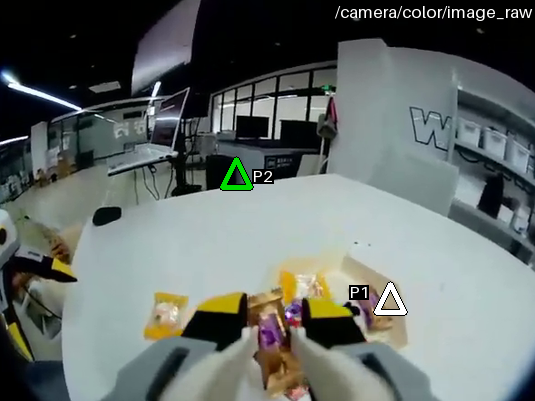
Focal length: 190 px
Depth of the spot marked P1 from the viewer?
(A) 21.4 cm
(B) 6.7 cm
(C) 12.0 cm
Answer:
(A)
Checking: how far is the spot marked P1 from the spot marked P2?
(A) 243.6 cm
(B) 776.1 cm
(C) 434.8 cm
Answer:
(A)
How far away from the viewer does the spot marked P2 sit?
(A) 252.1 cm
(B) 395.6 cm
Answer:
(A)
